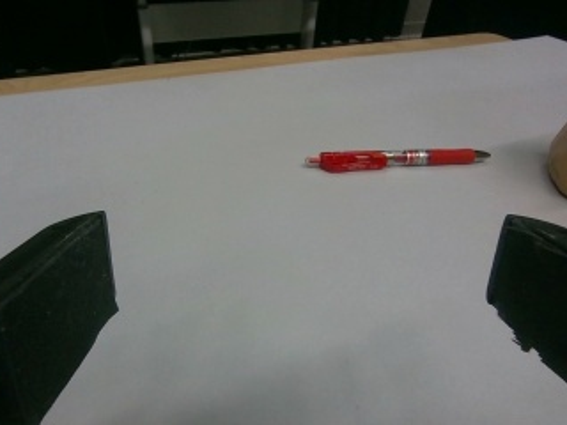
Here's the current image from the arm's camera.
The spot at (495,372) or the pen at (397,158): which one is farther away from the camera?
=> pen at (397,158)
Okay, the spot at (87,255) versus the spot at (110,165): which one's closer to the camera?
=> spot at (87,255)
I want to know how far the spot at (259,234) is from the pen at (397,158). Measure in millimetres. Leave out the unit.
=> 131
Which is farther from the spot the photo was taken from, the spot at (259,234) or the spot at (528,112)?
=> spot at (528,112)
Okay, the spot at (333,29) versus the spot at (380,291): which one's closer to the camera?
=> spot at (380,291)
